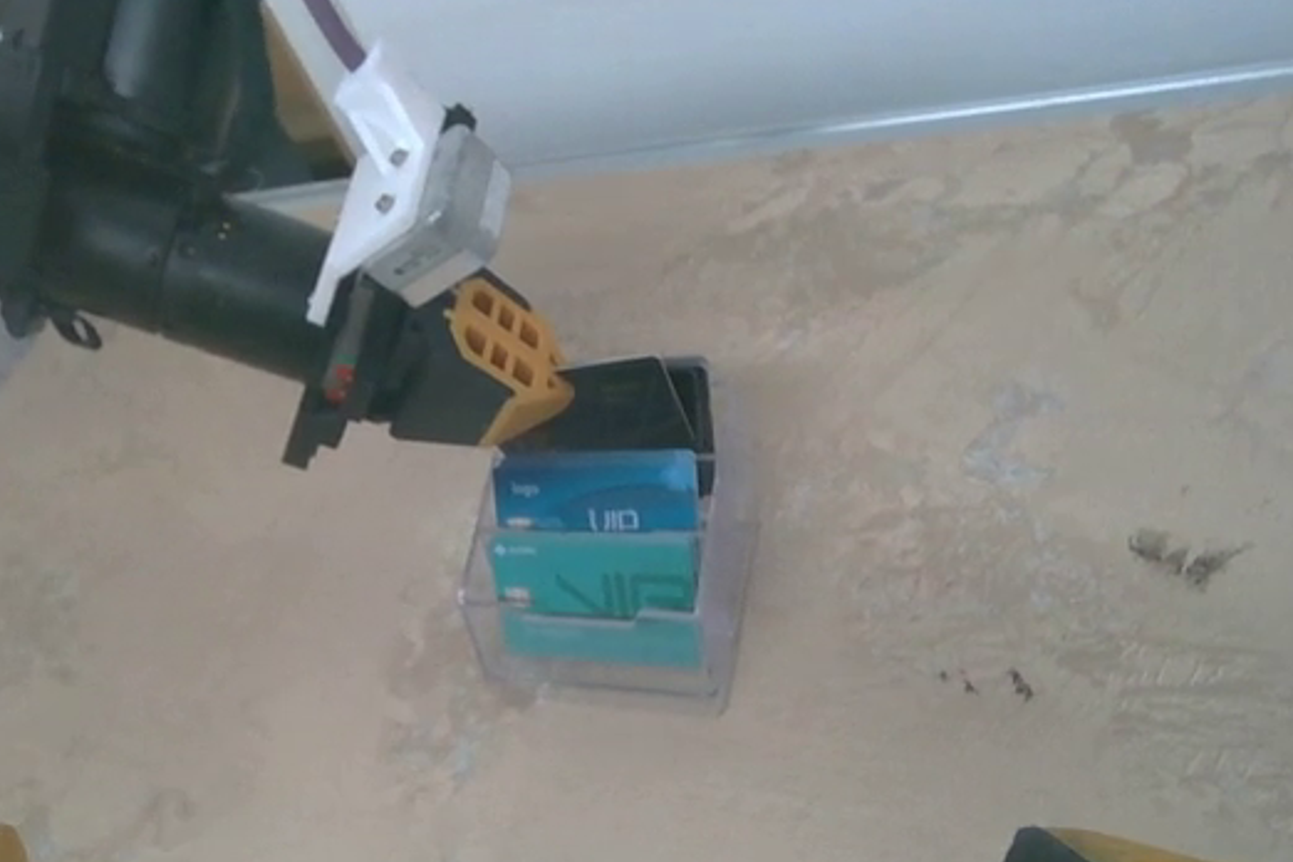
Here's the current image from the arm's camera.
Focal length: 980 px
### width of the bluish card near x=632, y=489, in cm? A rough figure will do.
About 3 cm.

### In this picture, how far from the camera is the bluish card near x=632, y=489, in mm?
About 393 mm.

